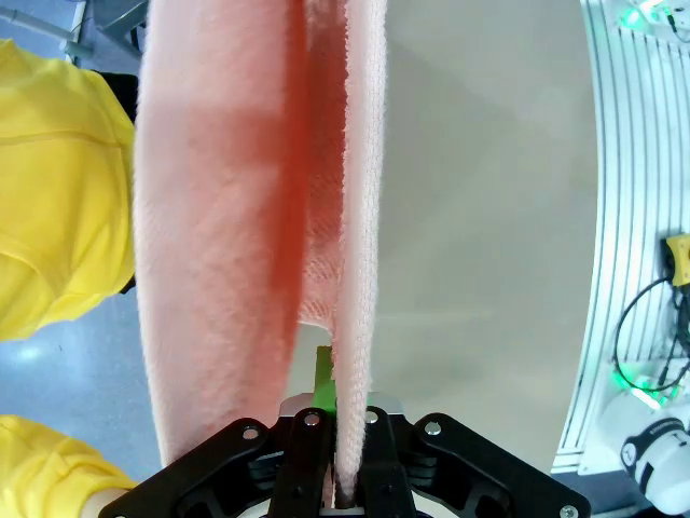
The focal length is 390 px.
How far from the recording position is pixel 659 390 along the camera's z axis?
507mm

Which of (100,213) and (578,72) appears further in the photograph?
(100,213)

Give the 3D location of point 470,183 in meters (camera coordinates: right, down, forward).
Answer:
(0.144, -0.093, 0.426)

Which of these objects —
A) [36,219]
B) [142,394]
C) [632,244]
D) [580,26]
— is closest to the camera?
[36,219]

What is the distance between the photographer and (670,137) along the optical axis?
19.29 inches

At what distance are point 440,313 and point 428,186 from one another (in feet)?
0.491

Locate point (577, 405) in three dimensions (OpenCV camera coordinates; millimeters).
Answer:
(417, 250, 584)

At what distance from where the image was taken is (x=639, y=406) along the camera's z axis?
502 millimetres

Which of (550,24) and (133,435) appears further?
(133,435)

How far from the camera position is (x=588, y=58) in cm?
37.7

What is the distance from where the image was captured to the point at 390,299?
0.459m

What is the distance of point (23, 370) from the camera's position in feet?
5.621

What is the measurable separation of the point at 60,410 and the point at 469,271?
2.311 m

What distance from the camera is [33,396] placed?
1.730m

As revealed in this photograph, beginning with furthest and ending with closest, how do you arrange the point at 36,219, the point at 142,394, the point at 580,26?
the point at 142,394
the point at 580,26
the point at 36,219

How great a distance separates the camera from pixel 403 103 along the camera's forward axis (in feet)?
1.387

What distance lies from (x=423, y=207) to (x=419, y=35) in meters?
0.211

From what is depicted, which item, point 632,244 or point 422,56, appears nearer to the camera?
point 422,56

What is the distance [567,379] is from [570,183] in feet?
0.820

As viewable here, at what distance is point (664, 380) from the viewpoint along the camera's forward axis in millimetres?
512

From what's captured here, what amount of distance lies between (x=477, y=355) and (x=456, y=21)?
411 mm

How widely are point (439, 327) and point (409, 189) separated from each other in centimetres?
16.7

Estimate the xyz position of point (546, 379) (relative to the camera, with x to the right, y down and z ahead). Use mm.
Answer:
(261, 147, 447)
